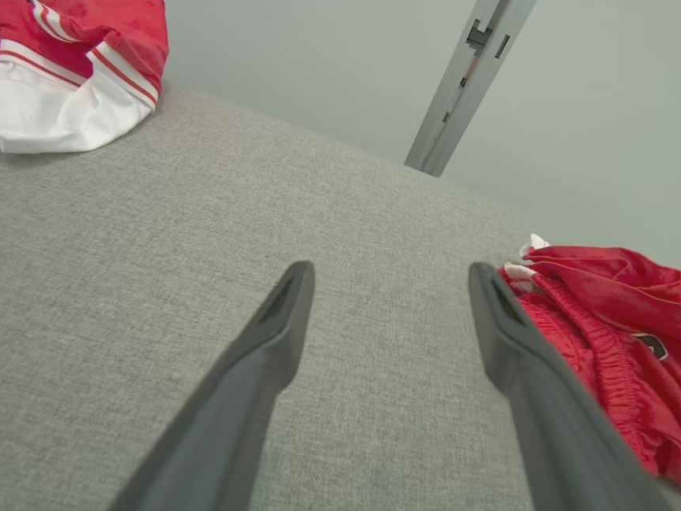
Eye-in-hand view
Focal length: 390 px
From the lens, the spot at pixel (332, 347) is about 19.7 cm away.
